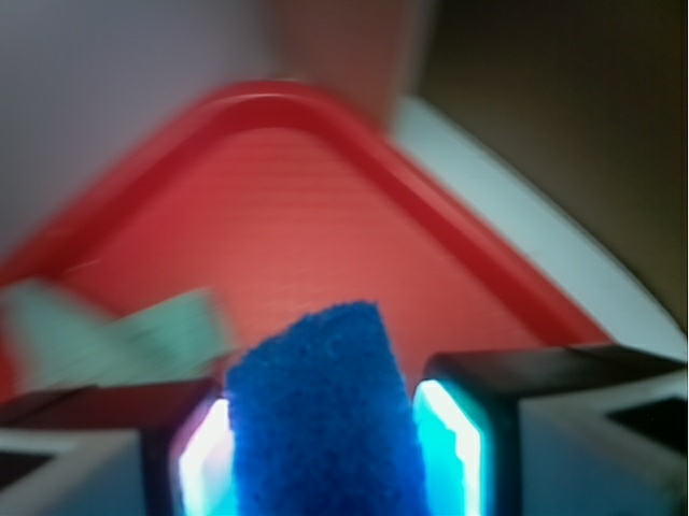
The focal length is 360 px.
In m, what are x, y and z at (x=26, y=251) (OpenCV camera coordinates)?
(-0.143, -0.006, 0.158)

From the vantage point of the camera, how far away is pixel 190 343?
15.0cm

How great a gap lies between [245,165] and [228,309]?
7.6cm

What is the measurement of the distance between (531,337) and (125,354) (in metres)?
0.181

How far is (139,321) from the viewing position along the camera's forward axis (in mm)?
153

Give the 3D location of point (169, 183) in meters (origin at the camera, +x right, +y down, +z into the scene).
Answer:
(-0.081, -0.041, 0.180)

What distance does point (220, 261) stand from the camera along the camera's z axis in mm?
169

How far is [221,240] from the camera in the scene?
0.172m

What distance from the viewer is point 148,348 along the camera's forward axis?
0.484 ft

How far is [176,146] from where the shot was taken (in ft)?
0.574

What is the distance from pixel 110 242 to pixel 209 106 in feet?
0.279

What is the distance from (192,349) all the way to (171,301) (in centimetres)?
2.5

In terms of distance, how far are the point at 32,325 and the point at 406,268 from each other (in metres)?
0.173

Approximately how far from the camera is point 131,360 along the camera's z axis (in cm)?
14.5

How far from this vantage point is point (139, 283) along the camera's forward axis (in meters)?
0.166

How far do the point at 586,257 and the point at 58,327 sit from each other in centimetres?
25.5

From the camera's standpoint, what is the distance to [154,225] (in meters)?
0.174

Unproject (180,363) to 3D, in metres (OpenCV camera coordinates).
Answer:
(-0.061, 0.042, 0.146)
